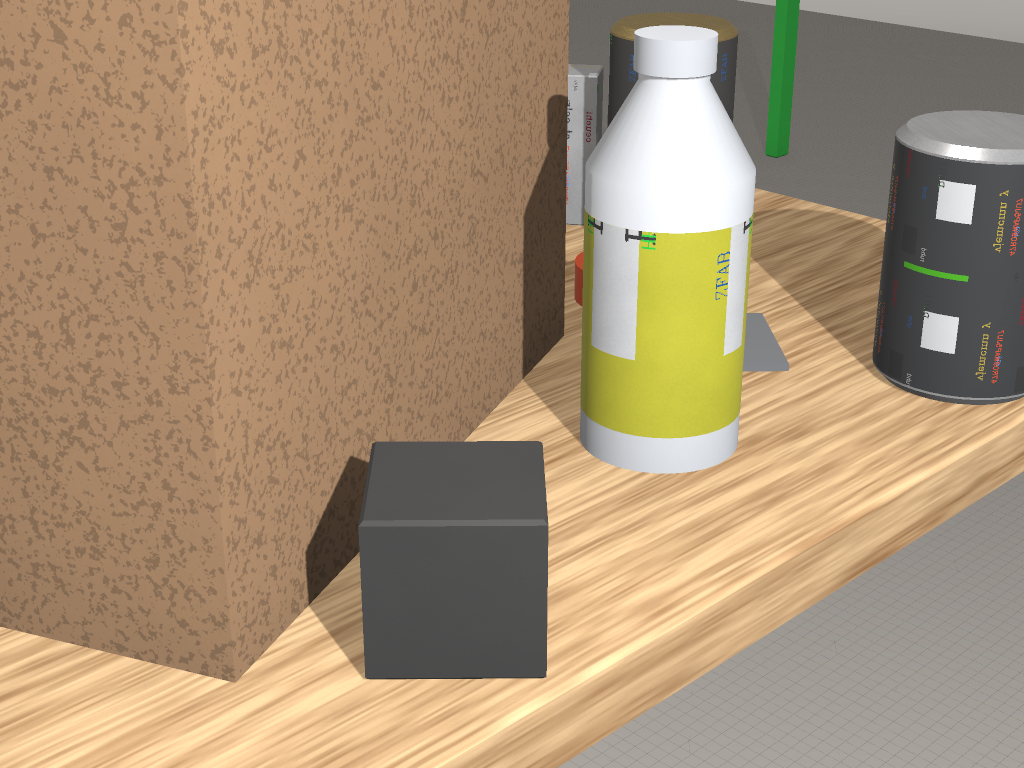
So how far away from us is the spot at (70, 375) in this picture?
428 mm.
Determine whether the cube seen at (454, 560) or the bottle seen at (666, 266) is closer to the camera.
The cube.
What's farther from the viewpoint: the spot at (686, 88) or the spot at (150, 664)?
The spot at (686, 88).
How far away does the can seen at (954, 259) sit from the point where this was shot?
610 mm.
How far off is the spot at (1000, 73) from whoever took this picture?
4544 mm.
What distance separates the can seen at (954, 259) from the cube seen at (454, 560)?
282 mm.
